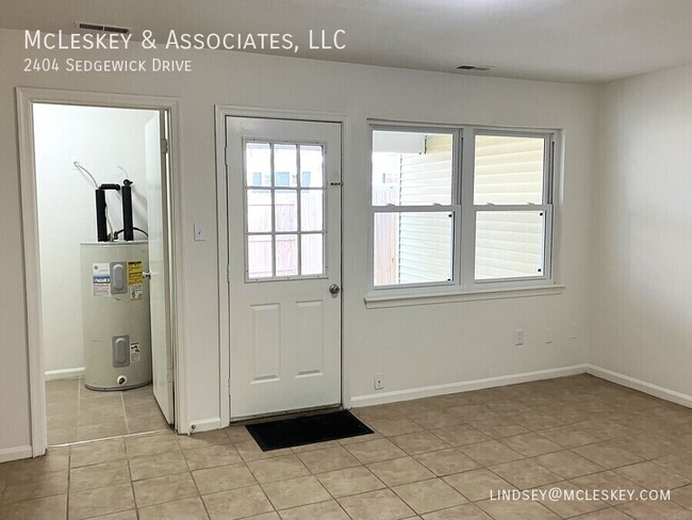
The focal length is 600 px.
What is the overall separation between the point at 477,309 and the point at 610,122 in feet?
6.19

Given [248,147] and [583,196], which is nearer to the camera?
[248,147]

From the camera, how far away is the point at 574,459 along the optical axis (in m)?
3.38

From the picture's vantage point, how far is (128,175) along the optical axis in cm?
504

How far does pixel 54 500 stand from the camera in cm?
292

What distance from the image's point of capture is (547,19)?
10.2 ft

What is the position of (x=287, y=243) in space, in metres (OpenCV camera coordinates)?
(-0.39, -0.11, 3.97)

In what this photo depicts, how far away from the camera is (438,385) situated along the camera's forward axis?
4520 millimetres

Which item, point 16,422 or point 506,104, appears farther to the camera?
point 506,104

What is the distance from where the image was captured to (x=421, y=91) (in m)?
4.27

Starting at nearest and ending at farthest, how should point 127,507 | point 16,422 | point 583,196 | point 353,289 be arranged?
point 127,507, point 16,422, point 353,289, point 583,196

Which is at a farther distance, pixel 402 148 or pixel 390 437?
pixel 402 148

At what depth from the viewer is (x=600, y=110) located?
491 centimetres

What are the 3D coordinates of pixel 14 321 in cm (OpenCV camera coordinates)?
(-185, 34, 333)

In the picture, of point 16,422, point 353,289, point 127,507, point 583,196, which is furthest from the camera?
point 583,196

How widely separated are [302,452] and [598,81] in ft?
11.9

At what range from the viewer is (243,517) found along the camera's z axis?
2752 millimetres

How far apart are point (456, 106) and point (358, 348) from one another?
1911 millimetres

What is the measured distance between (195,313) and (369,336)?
1.25 metres

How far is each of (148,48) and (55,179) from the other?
6.25 feet

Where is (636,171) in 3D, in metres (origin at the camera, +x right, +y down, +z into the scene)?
(2.25, -0.69, 4.64)

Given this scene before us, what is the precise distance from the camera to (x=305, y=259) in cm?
402

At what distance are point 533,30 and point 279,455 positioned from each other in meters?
2.78
